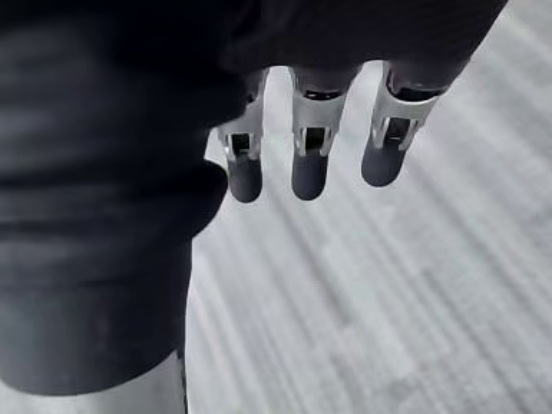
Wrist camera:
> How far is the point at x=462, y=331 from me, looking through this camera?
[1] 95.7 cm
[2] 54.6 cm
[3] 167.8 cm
2
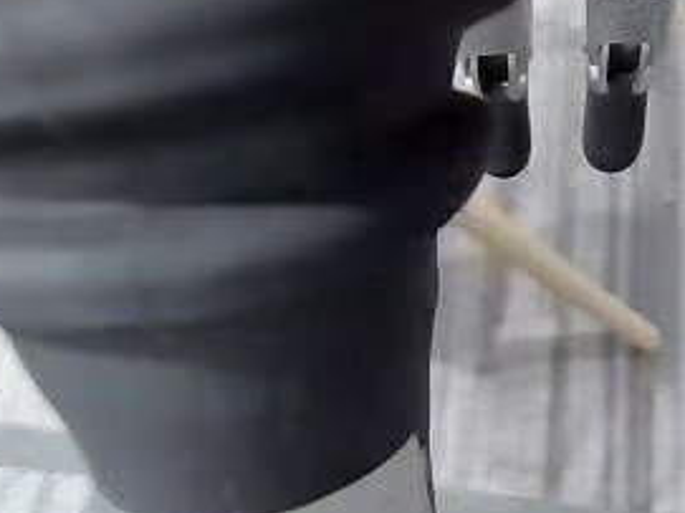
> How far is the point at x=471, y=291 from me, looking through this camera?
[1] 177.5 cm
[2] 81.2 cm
2
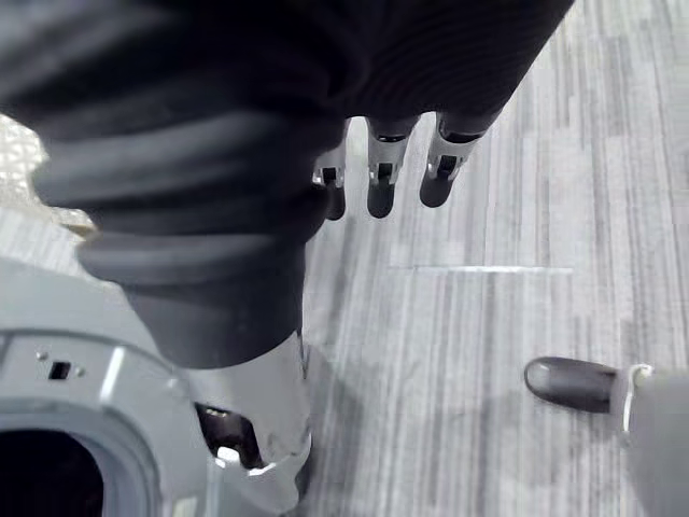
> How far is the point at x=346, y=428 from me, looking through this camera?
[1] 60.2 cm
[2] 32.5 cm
1
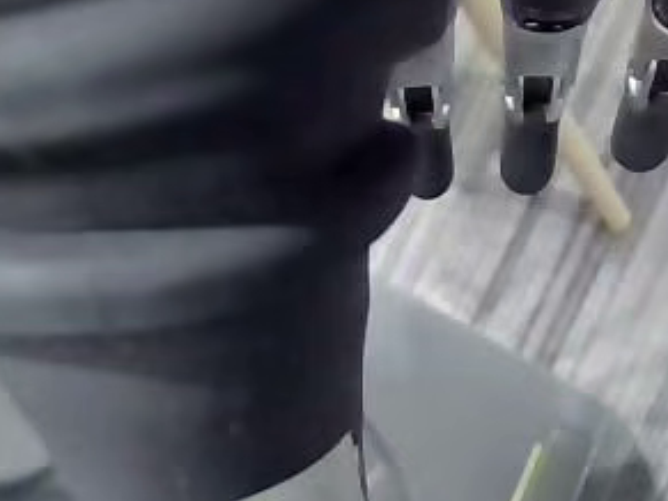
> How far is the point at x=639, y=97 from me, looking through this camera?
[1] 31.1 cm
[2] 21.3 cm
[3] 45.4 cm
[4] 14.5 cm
4
